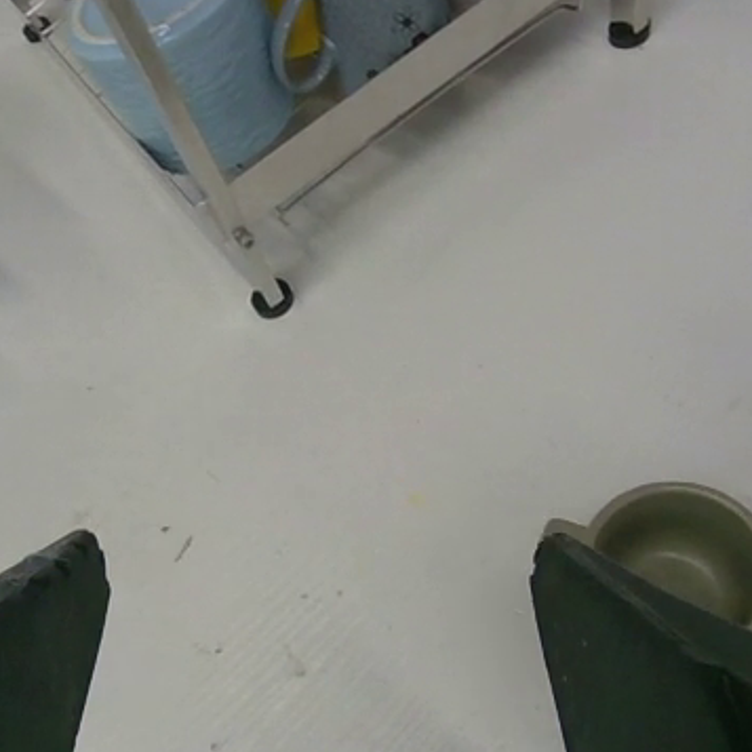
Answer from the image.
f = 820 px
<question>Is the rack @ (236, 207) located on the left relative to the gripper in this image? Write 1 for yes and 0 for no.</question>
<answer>1</answer>
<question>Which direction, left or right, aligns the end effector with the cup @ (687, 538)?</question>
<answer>My answer: right.</answer>
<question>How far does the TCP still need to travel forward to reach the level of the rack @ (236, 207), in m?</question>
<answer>0.260 m more.</answer>
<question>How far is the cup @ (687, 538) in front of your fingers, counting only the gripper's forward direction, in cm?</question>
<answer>9.9 cm along the approach axis.</answer>
